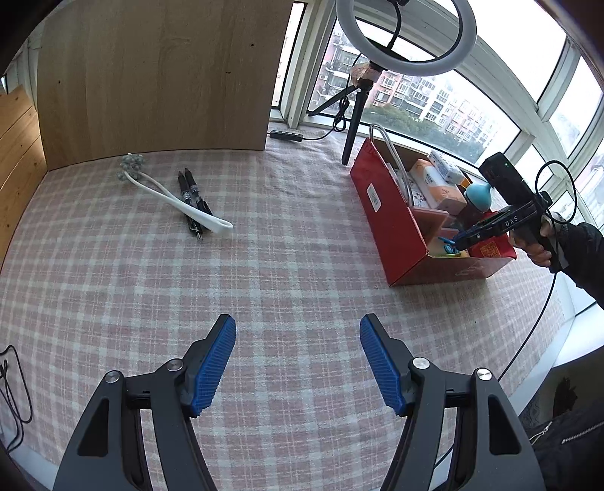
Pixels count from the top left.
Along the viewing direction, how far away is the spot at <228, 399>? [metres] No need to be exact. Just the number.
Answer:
0.20
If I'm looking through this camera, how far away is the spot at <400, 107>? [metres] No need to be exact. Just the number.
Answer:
0.51
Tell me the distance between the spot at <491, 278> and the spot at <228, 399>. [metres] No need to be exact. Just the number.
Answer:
0.56
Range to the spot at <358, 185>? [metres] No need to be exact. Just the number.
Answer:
0.40
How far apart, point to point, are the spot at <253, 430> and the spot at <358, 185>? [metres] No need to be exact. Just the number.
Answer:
0.41
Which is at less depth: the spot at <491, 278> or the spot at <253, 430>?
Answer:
spot at <253, 430>
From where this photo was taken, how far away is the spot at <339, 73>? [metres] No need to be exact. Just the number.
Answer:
0.42
